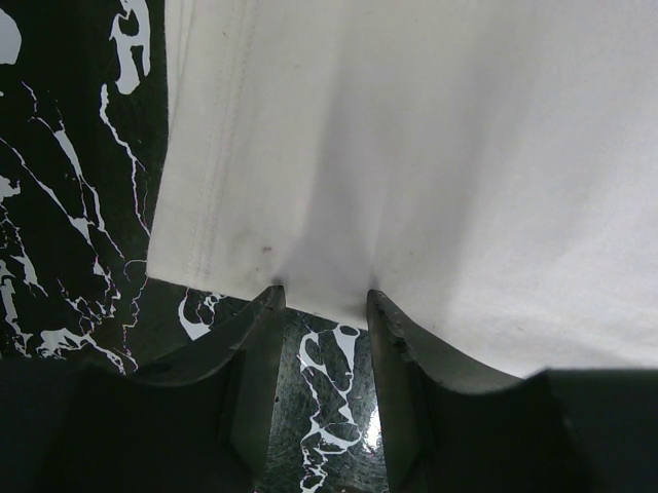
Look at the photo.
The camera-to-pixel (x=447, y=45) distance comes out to 4 inches.
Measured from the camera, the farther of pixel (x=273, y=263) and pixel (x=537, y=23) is pixel (x=273, y=263).
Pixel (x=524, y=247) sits 5 inches from the camera.
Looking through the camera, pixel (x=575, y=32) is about 4 inches away.
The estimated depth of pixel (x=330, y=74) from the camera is 5 inches.
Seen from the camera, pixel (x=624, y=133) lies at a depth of 4 inches.
